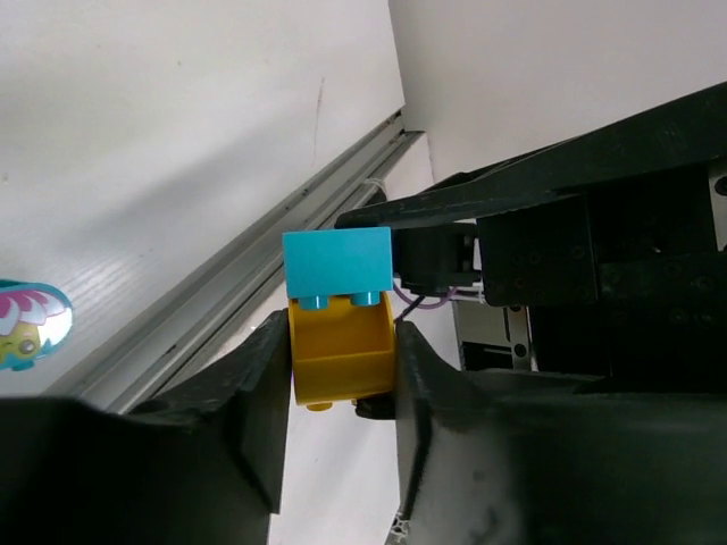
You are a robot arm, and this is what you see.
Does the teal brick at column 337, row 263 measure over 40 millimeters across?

no

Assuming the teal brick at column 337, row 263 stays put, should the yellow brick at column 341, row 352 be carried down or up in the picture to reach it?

up

